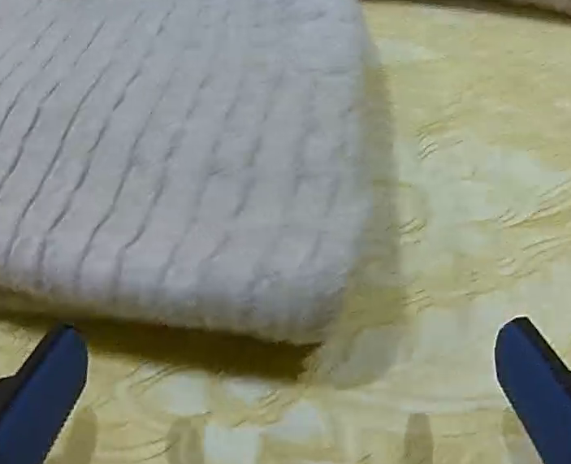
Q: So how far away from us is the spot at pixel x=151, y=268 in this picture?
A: The distance between the lens and the spot at pixel x=151, y=268 is 13.0 centimetres.
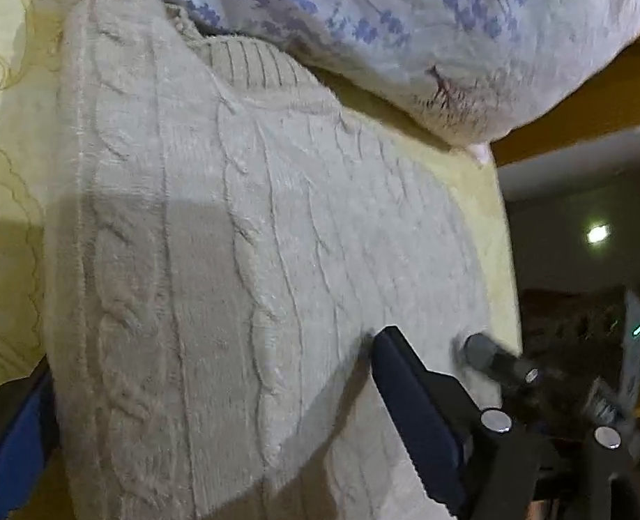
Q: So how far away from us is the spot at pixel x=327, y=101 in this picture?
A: The distance between the lens and the spot at pixel x=327, y=101 is 17.5 centimetres.
